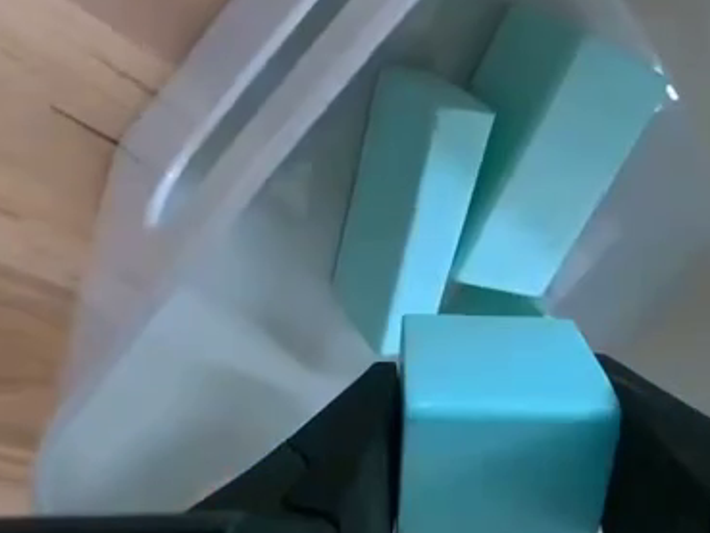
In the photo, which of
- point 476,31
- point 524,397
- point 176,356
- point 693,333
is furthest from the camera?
point 693,333

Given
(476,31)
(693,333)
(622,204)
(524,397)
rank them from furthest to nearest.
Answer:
1. (693,333)
2. (622,204)
3. (476,31)
4. (524,397)

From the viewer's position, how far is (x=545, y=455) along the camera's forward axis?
3.28 inches

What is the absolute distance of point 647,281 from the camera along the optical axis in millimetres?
223

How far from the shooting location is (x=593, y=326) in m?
0.226

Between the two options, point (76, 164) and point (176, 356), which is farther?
point (176, 356)

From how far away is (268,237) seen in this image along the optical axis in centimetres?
16.4

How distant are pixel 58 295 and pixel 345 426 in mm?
100

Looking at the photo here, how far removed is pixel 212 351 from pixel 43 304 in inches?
1.69

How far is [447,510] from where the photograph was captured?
0.088 metres

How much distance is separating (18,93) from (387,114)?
73mm

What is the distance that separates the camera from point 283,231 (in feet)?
0.539

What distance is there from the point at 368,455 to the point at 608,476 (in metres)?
0.034

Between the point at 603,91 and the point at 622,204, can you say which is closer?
the point at 603,91

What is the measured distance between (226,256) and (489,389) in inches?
3.72

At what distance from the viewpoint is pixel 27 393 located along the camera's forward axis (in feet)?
0.540

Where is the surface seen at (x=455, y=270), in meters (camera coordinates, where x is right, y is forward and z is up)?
(0.023, 0.143, -0.001)

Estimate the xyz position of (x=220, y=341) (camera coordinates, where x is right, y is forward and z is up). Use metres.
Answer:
(-0.036, 0.176, -0.021)

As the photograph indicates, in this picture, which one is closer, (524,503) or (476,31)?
(524,503)

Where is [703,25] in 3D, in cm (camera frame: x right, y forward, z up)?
(8.3, 14.0, 5.7)

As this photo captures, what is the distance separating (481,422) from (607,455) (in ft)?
0.058

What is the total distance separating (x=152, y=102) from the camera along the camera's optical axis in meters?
0.138

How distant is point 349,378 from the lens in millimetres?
200
